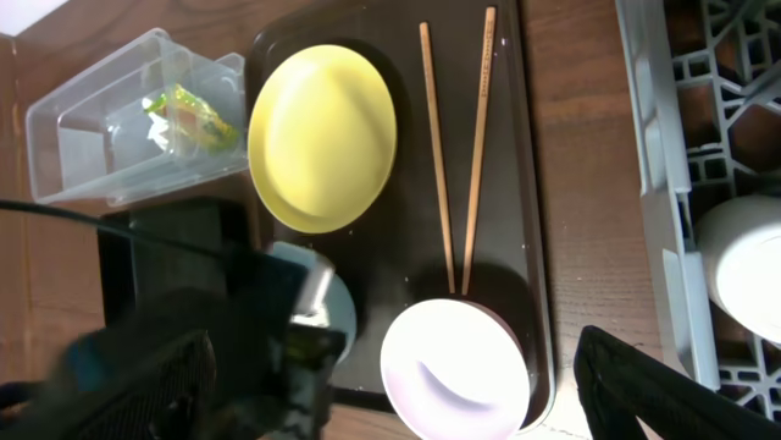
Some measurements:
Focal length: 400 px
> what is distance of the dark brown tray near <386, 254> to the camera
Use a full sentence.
In camera coordinates, the dark brown tray has a depth of 15 inches.
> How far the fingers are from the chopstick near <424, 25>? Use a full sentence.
From the end effector fingertips to the chopstick near <424, 25> it is 13 inches.
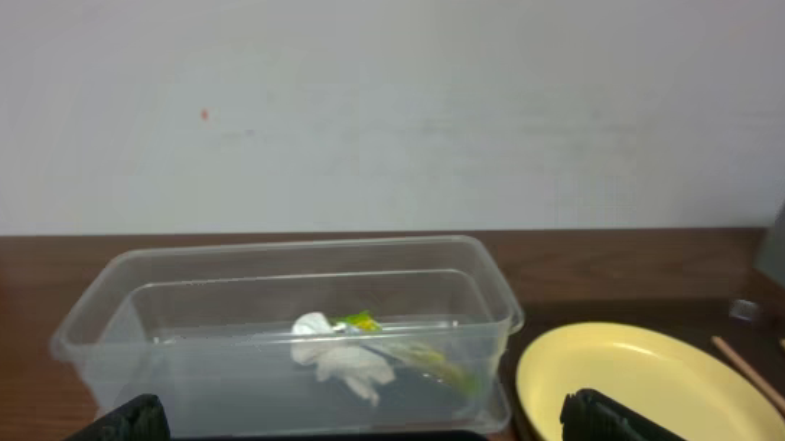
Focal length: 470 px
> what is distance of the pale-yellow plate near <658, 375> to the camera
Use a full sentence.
In camera coordinates, the pale-yellow plate has a depth of 16 inches.
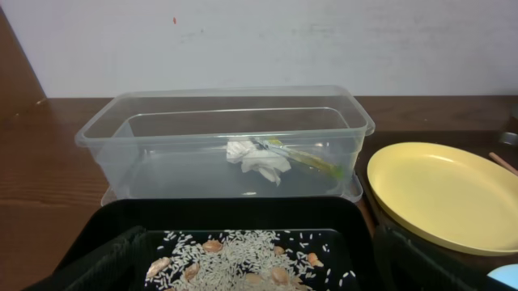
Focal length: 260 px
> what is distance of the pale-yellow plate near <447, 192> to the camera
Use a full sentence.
In camera coordinates, the pale-yellow plate has a depth of 13 inches.
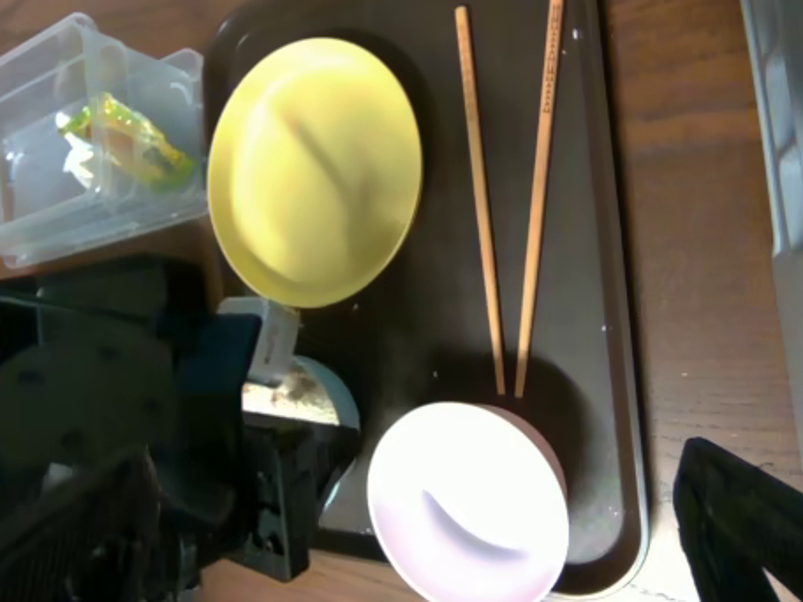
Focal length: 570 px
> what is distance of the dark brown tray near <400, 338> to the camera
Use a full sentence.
In camera coordinates, the dark brown tray has a depth of 15 inches.
